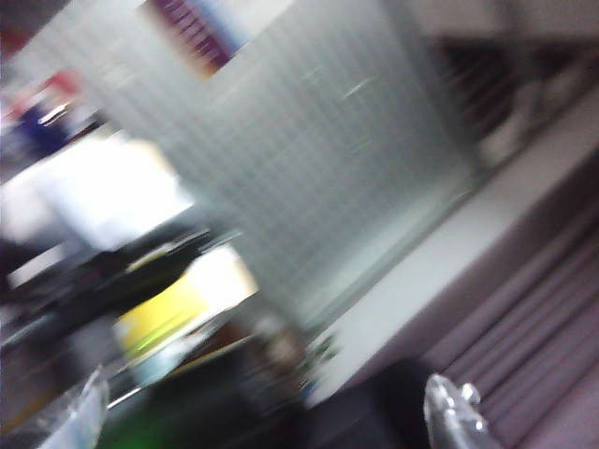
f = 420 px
Question: Can you estimate how far the surface at <349, 93> is from the surface at <339, 277>? I need it in meters. Answer in a sentence.
Answer: They're about 0.80 metres apart.

Question: Where along the depth axis is the surface at <301, 392>, counting from the camera? I need it in meters. Tell me briefly.
Answer: Estimated at 1.65 metres.

Question: Find the depth of the surface at <472, 265>. I need it in meters. Tell me briefly.
Answer: Depth: 1.75 metres.

Question: distance from camera to the surface at <349, 93>? I need it in meters. Tell me briefly.
Answer: 1.62 metres, roughly.

Question: what is distance of the surface at <353, 431> to the camera
I need it in meters. Tell me briefly.
Answer: About 1.45 metres from the camera.

